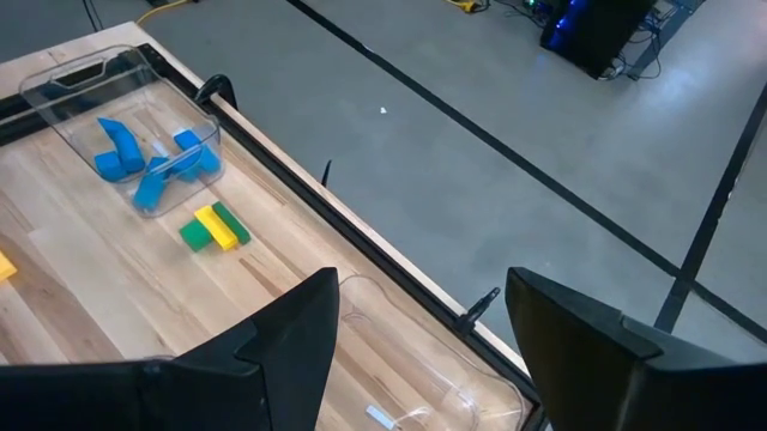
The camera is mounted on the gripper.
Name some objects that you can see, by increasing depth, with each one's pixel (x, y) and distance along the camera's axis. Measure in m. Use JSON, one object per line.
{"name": "clear plastic bin", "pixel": [388, 371], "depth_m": 0.523}
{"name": "black clamp", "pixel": [464, 325], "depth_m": 0.547}
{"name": "green block", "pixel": [194, 234], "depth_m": 0.553}
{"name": "yellow block", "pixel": [225, 238], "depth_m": 0.571}
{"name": "green block", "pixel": [242, 235], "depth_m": 0.578}
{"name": "blue block", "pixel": [148, 194], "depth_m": 0.584}
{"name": "blue block", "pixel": [108, 164], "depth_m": 0.585}
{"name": "blue block", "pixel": [127, 147], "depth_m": 0.608}
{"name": "blue block", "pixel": [186, 169], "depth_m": 0.612}
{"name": "blue block", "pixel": [210, 163], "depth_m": 0.631}
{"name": "blue block", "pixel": [186, 139], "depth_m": 0.652}
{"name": "clear plastic bin", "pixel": [130, 125], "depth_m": 0.670}
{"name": "black clamp", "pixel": [219, 84], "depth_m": 0.714}
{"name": "black computer case", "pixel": [590, 34], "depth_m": 2.462}

